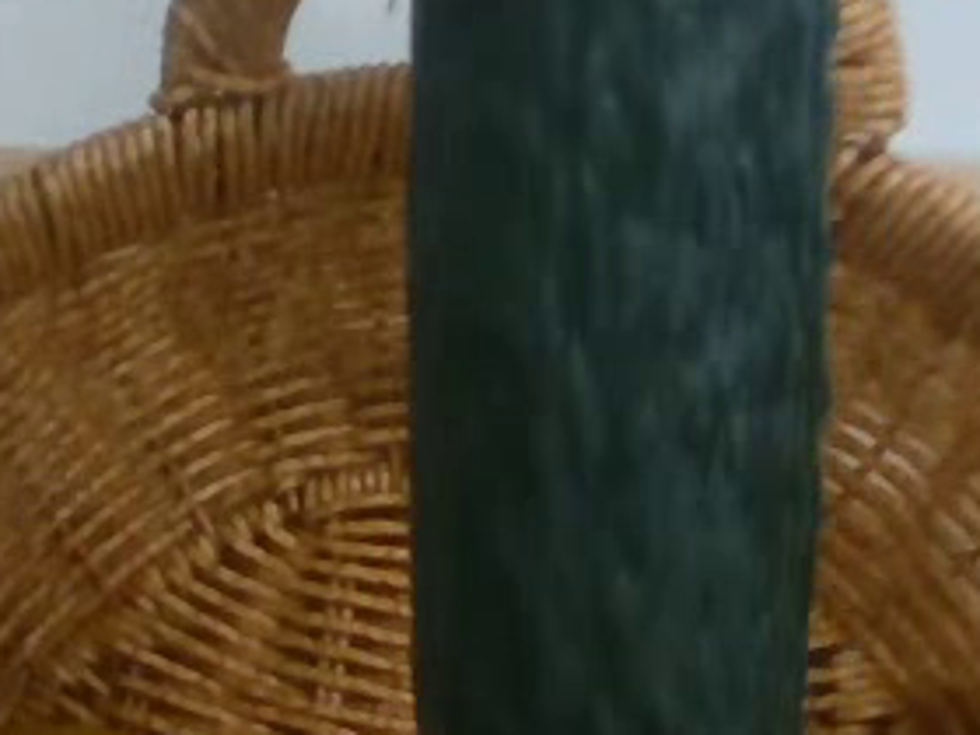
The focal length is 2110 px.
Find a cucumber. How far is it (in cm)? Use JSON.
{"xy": [621, 393], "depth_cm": 14.5}
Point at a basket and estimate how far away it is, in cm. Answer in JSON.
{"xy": [8, 568], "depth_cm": 36.2}
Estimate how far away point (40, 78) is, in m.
0.430
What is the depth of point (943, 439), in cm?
32.6
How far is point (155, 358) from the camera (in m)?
0.356
